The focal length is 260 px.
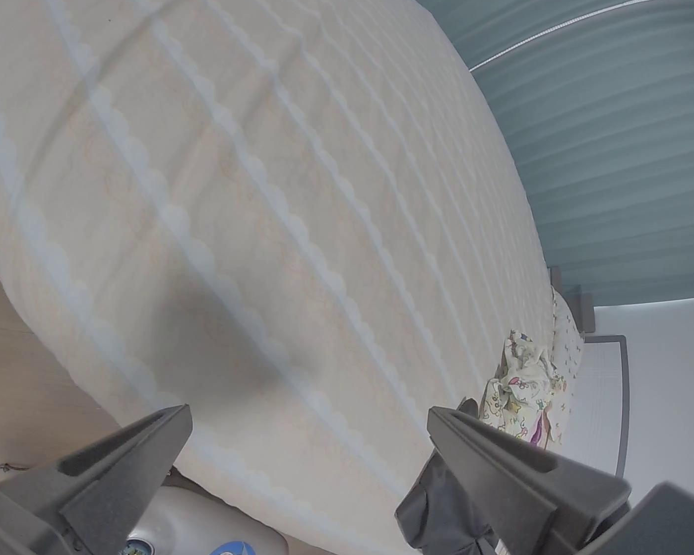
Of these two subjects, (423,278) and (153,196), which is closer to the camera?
(153,196)

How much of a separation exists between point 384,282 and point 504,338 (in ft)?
1.46

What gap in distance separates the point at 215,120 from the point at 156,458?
0.21m

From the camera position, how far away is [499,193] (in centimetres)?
67.1

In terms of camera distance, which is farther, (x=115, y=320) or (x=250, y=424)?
(x=250, y=424)

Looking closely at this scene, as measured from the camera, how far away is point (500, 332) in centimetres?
51.6

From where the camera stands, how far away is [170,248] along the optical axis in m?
0.13

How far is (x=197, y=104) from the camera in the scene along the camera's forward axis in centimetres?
15.0

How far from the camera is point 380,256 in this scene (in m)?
0.26

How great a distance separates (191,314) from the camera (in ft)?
0.45

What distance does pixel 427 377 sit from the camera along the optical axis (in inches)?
11.83

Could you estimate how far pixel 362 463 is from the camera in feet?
0.70

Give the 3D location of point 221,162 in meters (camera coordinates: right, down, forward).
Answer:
(-0.087, -0.084, 0.161)

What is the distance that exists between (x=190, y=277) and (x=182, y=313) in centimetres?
2.3

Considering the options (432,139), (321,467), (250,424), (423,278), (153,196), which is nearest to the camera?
(153,196)

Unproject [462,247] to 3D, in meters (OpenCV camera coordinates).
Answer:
(0.189, -0.050, 0.410)

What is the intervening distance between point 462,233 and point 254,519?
46.0 cm

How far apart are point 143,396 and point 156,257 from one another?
8.4 cm

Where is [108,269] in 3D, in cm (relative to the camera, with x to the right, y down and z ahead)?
(-13.1, -0.6, 10.6)

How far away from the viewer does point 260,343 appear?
165mm

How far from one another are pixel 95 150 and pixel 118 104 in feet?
0.13

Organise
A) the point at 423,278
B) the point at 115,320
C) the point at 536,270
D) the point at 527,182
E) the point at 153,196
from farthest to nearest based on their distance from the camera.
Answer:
the point at 527,182 → the point at 536,270 → the point at 423,278 → the point at 153,196 → the point at 115,320
